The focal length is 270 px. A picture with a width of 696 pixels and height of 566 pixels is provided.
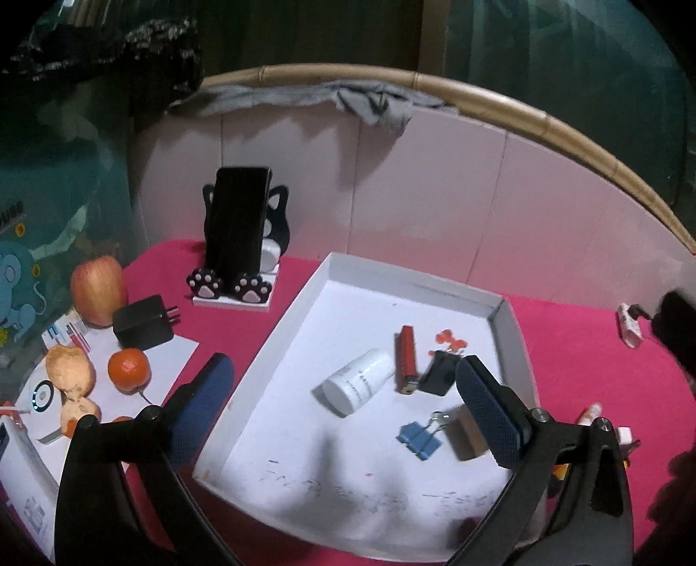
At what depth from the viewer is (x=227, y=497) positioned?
4.77 inches

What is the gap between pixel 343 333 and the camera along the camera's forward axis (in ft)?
0.964

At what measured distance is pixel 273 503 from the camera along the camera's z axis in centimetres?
14.0

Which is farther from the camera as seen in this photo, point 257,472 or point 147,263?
point 147,263

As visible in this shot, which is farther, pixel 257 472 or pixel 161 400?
pixel 161 400

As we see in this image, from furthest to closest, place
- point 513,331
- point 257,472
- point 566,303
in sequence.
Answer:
point 566,303
point 513,331
point 257,472

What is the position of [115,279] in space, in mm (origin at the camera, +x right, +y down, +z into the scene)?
(-272, -7, 231)

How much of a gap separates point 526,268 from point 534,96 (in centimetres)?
39.9

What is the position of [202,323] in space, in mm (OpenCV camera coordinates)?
(-162, 44, 274)

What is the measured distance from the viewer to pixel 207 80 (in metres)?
0.282

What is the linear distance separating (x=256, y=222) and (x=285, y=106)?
160mm

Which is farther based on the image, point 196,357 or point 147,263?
point 147,263

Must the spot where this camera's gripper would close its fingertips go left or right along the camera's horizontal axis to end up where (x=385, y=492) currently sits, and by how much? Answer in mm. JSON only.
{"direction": "right", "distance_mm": 31}

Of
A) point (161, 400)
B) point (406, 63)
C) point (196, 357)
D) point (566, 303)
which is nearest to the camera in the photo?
point (161, 400)

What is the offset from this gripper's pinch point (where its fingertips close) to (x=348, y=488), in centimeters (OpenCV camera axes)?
(0.3, 11.6, 2.7)

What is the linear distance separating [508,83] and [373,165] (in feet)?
1.327

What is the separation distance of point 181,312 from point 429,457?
308mm

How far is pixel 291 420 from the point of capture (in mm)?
201

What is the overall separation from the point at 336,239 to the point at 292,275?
8.3 centimetres

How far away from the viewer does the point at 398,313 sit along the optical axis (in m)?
0.329

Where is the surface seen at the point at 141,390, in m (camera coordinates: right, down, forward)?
(-0.195, 0.102, 0.188)

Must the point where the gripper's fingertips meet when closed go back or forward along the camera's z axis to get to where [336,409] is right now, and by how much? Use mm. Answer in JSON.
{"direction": "forward", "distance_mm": 85}

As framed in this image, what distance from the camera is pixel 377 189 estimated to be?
0.339 metres

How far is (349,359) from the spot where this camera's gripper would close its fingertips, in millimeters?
140

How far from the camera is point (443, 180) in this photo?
0.321m

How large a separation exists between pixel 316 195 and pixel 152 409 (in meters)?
0.333

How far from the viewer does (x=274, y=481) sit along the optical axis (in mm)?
155
